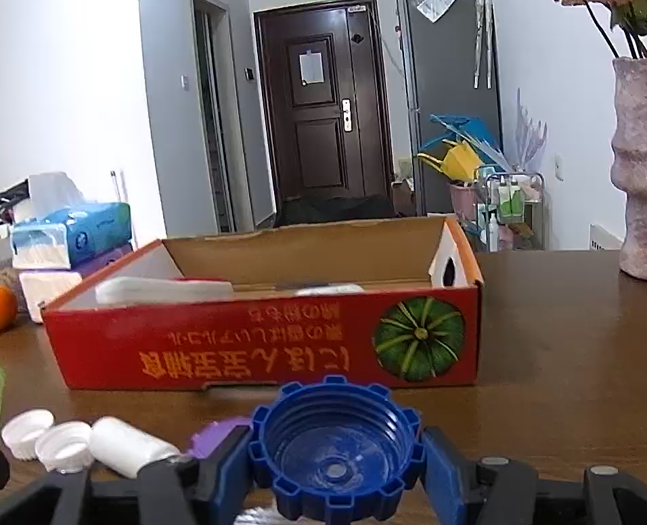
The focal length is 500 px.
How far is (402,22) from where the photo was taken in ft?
9.225

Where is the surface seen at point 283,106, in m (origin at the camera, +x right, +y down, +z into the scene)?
(-0.386, -1.520, 4.739)

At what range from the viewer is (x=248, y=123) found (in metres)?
4.413

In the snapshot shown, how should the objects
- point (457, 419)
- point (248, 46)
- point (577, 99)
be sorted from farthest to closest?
point (248, 46) > point (577, 99) > point (457, 419)

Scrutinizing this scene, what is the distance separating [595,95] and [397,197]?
3214 mm

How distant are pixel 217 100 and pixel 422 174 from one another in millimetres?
1913

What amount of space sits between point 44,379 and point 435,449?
40.1 cm

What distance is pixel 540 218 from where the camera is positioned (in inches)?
77.38

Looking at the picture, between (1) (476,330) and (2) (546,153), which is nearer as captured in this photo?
(1) (476,330)

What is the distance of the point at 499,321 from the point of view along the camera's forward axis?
412mm

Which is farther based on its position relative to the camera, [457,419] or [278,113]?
[278,113]

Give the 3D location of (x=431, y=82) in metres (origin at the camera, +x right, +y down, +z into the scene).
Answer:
(0.638, -1.101, 2.870)

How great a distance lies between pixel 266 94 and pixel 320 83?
535mm

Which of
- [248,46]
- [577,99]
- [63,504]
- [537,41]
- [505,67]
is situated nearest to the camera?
[63,504]

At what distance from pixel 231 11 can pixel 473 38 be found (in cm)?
235.9

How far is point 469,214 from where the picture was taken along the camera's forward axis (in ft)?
8.357

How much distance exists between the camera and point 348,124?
15.390 feet

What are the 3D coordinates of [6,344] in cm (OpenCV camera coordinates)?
(-37.2, 8.5, 50.1)

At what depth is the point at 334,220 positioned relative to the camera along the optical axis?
1.847 m

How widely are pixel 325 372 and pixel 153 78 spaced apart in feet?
9.548

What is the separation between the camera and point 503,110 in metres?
2.676

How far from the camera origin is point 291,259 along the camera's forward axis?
0.550m

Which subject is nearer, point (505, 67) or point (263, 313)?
point (263, 313)
